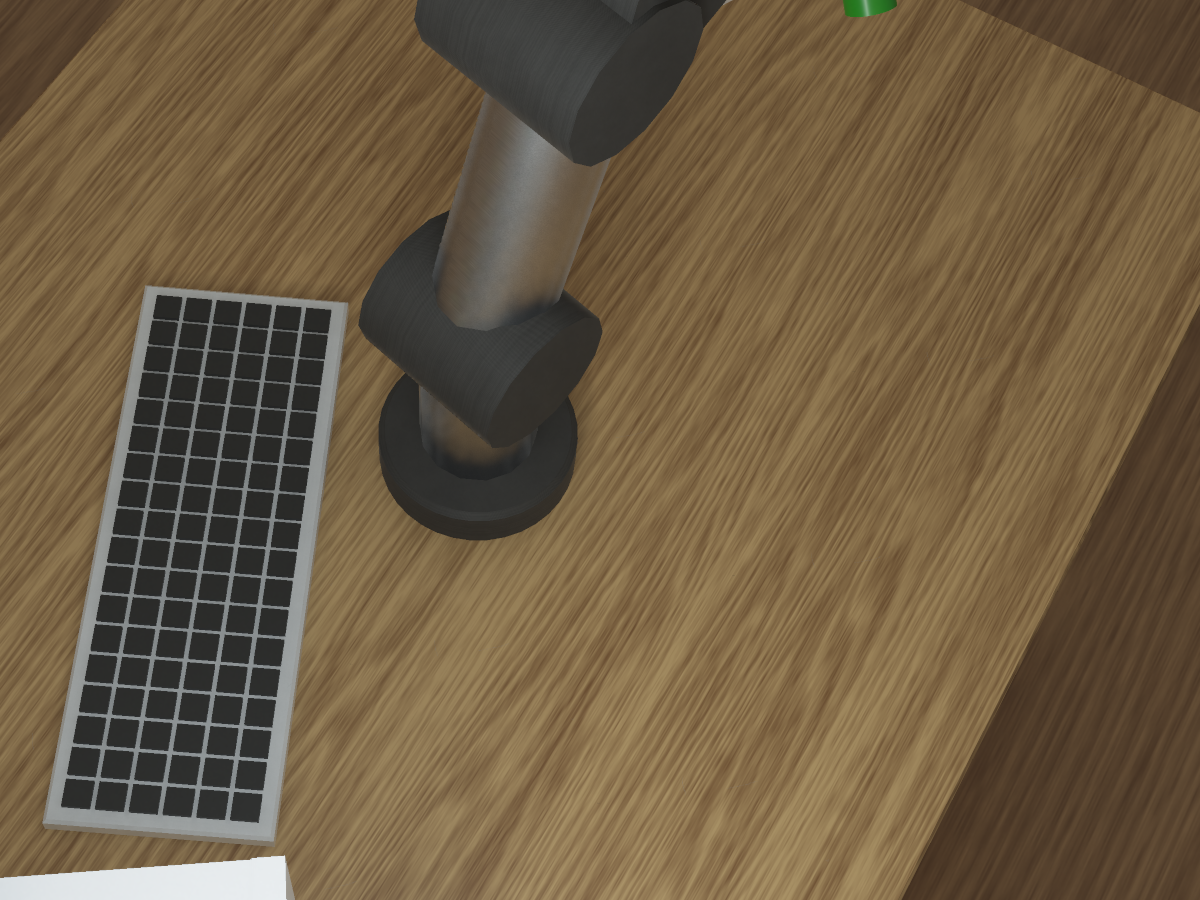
Q1. Check whether the width of the keyboard is under 0.064 m.
A) No
B) Yes
A1. A

